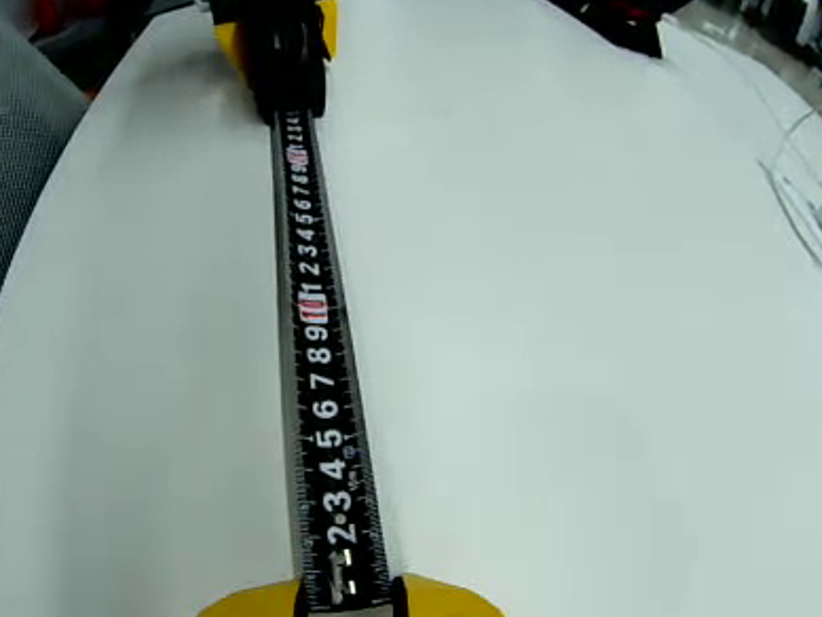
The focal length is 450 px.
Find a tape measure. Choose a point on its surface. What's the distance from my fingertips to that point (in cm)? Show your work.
Where the fingertips would meet: at (363, 562), depth: about 12.5 cm
Tape measure: at (341, 548), depth: about 11.5 cm
Ahead = object depth - fingertip depth = 11.5 - 12.5 = -1.0 cm
Right of the fingertips: about -0.6 cm
Down from the fingertips: about -0.9 cm
Total distance = sqrt(ahead^2 + right^2 + down^2) = sqrt((-1.0)^2 + (-0.6)^2 + (-0.9)^2) = 1.5 cm
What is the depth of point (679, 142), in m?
0.238
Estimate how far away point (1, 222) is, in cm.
22.8
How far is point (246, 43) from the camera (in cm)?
22.1
